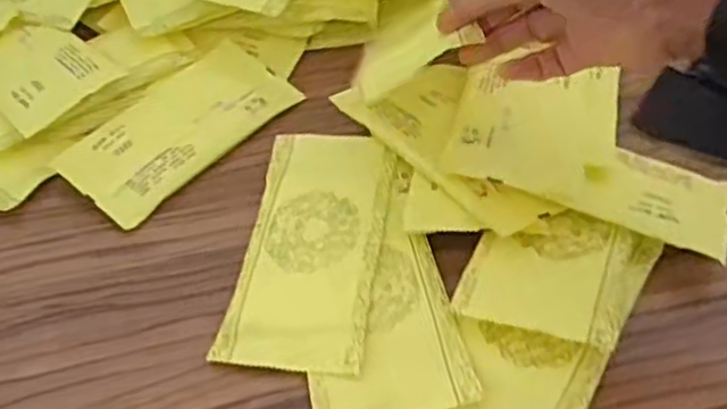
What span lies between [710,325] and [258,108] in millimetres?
335

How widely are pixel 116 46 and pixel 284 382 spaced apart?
31.9 cm

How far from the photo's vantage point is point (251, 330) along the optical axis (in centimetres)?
40.9

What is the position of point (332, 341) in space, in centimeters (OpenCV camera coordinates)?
(-1.7, 7.4, 39.7)

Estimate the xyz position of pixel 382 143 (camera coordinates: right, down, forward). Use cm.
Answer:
(1.2, -4.0, 48.7)

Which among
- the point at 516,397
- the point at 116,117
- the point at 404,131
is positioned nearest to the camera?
the point at 516,397

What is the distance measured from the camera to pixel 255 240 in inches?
17.81

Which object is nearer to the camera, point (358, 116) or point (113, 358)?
point (113, 358)

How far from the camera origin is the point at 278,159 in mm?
496

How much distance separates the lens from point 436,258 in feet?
1.444

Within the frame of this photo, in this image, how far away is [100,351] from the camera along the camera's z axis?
418mm

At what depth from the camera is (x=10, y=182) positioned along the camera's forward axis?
0.507 m

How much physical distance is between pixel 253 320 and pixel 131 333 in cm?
7.6

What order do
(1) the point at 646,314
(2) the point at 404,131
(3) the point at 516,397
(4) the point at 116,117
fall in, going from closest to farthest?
(3) the point at 516,397 → (1) the point at 646,314 → (2) the point at 404,131 → (4) the point at 116,117

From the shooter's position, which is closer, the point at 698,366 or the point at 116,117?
the point at 698,366

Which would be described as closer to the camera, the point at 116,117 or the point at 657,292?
the point at 657,292

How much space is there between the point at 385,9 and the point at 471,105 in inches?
5.98

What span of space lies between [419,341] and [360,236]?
78mm

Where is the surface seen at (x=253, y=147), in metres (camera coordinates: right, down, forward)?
(-0.078, -0.041, 0.524)

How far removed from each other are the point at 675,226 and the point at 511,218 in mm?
93

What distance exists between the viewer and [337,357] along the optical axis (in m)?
0.392

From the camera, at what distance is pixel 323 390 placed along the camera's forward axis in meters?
0.383

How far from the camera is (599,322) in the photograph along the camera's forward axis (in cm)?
37.7
